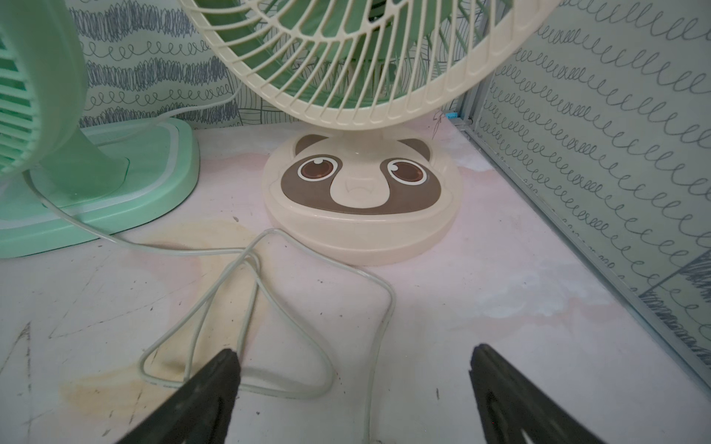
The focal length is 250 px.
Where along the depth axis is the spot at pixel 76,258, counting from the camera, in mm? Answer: 218 mm
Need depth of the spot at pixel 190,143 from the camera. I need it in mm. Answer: 304 mm
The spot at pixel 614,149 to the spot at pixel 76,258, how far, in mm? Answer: 523 mm
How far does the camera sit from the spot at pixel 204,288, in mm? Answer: 201 mm
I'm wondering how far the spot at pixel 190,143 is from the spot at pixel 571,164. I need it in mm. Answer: 461 mm
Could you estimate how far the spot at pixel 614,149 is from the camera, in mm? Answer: 256 mm
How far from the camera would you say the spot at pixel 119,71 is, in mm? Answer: 334 mm
